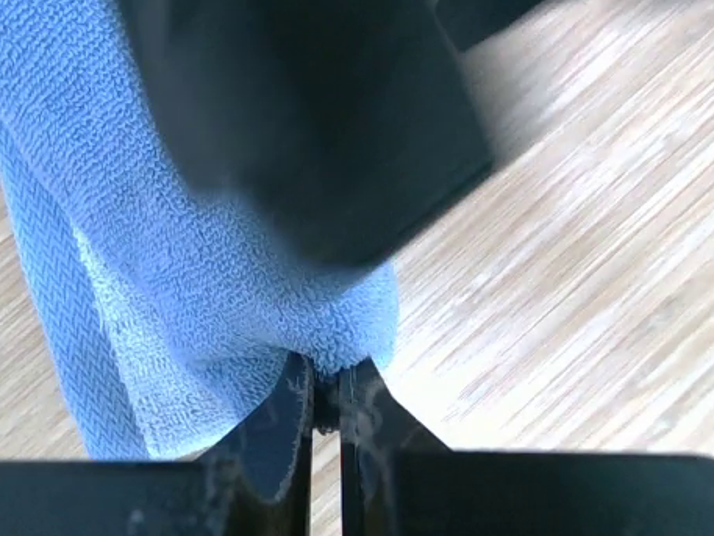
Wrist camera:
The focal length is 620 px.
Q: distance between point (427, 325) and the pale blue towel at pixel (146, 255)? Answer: 85 mm
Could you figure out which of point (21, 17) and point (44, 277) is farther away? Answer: Point (44, 277)
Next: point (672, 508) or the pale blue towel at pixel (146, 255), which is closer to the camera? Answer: Point (672, 508)
